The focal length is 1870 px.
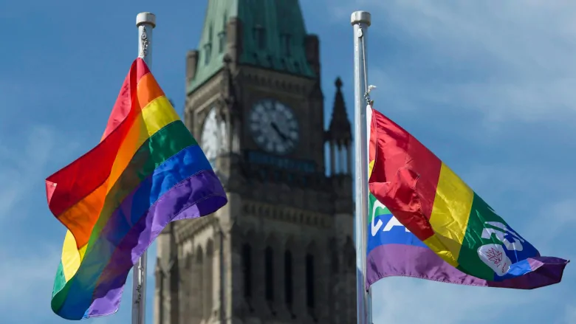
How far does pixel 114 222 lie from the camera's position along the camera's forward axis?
2786cm

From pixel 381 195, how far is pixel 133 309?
4.09 metres

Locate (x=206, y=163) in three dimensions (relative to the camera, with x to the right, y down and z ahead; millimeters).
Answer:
(-1236, 22, 28344)

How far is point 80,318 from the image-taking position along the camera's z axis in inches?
1074

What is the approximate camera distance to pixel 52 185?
1101 inches

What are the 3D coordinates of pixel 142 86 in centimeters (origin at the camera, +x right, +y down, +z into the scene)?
(-224, -116, 2888)

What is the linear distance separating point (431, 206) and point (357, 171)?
4.03 feet

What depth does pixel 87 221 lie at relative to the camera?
27969 mm

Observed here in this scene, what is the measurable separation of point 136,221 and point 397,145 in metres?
4.08

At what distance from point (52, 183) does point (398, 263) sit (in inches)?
209

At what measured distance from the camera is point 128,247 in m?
27.6

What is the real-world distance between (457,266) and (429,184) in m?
1.44

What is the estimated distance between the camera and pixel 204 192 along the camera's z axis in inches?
1097

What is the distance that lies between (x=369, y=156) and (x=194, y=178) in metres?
2.70

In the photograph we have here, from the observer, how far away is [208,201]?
2812cm

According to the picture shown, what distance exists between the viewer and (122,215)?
2789 cm

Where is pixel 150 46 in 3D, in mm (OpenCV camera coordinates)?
(-2161, -1819, 29359)

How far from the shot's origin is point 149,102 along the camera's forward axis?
28.9 m
